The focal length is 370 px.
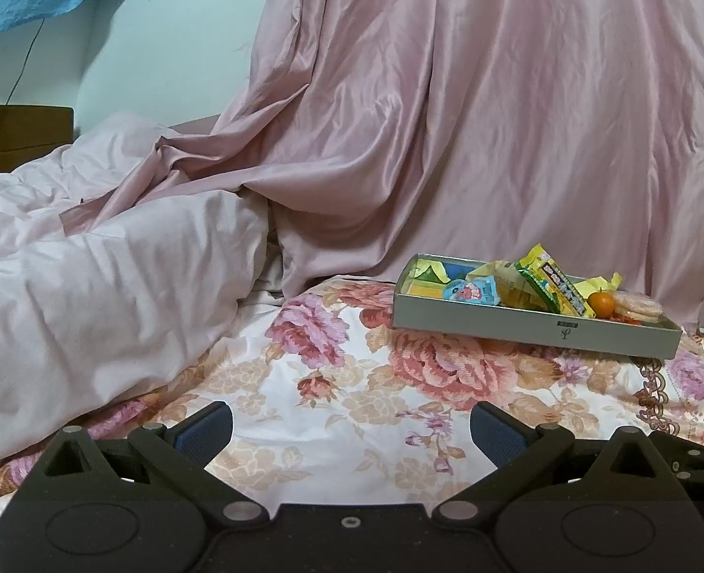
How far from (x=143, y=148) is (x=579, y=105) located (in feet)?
2.843

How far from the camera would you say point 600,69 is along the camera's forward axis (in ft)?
1.649

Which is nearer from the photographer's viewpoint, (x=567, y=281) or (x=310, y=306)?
(x=567, y=281)

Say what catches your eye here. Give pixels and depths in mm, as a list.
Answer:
- yellow-green snack pack (552, 285): 360 mm
- grey tray (535, 326): 340 mm
- pale pink duvet (76, 297): 233 mm
- blue packet (473, 289): 410 mm

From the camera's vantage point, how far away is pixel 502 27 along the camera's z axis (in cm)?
61.2

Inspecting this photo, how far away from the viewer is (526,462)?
7.0cm

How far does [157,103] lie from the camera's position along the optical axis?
0.880 meters

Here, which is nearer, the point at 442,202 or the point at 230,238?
the point at 230,238

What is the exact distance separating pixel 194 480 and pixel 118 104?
1289 millimetres

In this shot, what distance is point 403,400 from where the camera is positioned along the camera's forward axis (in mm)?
363

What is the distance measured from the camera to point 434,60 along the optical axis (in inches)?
21.74

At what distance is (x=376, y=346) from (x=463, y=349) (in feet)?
0.331

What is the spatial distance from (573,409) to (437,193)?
0.491 meters

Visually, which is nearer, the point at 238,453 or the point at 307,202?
the point at 238,453

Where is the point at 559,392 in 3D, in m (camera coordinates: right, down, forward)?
(0.237, 0.116, 0.360)

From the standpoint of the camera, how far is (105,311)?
0.257 m

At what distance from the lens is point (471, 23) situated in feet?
1.733

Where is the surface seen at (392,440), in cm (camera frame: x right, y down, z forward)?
(3.6, 13.3, 29.8)
